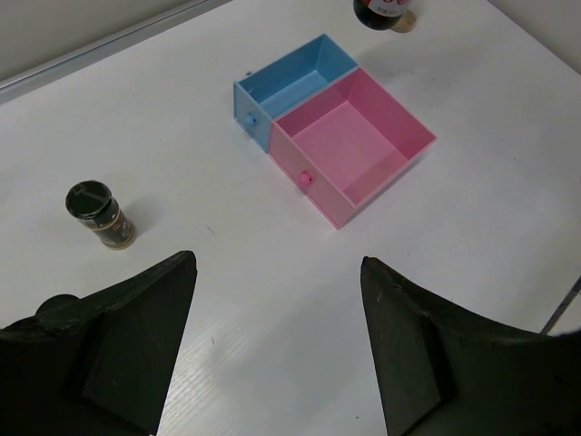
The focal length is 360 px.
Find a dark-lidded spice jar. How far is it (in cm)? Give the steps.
Pixel: (92, 203)
Opposite edges: (89, 228), (115, 200)
Size in pixels = sqrt((115 - 89)^2 + (228 - 200)^2) = 38 px
Physical size ≈ 3.9 cm
Depth = focal length * physical size / size in pixels = 360 * 3.9 / 38 = 36.9 cm
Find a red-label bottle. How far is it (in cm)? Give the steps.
Pixel: (378, 14)
Opposite edges: (356, 14), (402, 14)
Size in pixels = 402 - 356 = 46 px
Physical size ≈ 5.3 cm
Depth = focal length * physical size / size in pixels = 360 * 5.3 / 46 = 41.5 cm
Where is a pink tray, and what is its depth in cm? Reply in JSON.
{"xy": [343, 144], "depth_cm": 53.0}
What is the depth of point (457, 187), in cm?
53.5
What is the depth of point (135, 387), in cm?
9.5
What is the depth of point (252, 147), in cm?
50.8
